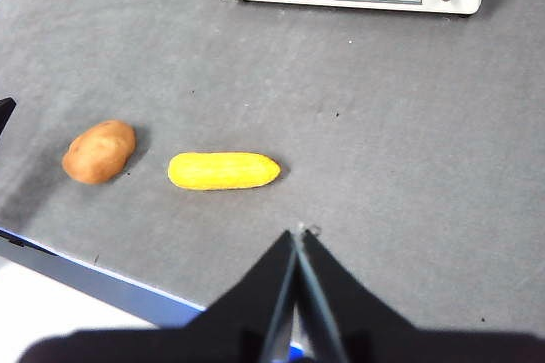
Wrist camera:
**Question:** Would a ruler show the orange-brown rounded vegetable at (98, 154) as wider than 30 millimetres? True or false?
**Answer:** true

